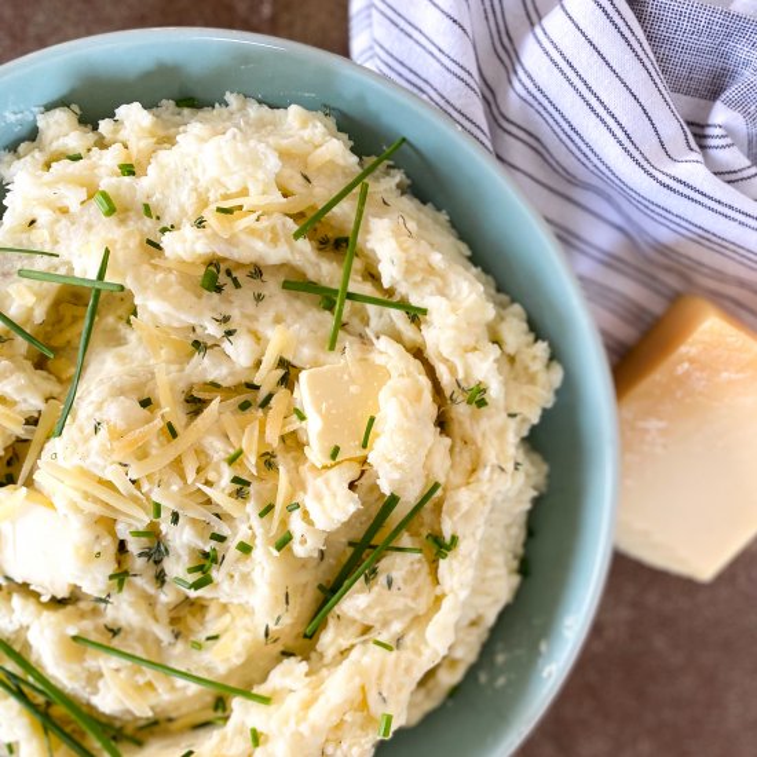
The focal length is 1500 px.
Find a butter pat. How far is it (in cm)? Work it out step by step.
Position in the image: (340, 408)
Edge pixels: (321, 467), (355, 361)
Size in the image = √((355 − 321)² + (467 − 361)²) = 111 px
Actual size ≈ 3.3 cm
Depth = focal length × actual size / size in the image = 1500 × 3.3 / 111 = 44.6 cm
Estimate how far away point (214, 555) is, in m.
0.452
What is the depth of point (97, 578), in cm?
44.8
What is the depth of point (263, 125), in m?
0.471
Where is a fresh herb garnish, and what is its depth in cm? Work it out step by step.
Position in the image: (172, 670)
Edge pixels: (72, 639), (270, 702)
Size in the image = √((270 − 72)² + (702 − 639)²) = 208 px
Actual size ≈ 6.3 cm
Depth = focal length × actual size / size in the image = 1500 × 6.3 / 208 = 45.4 cm
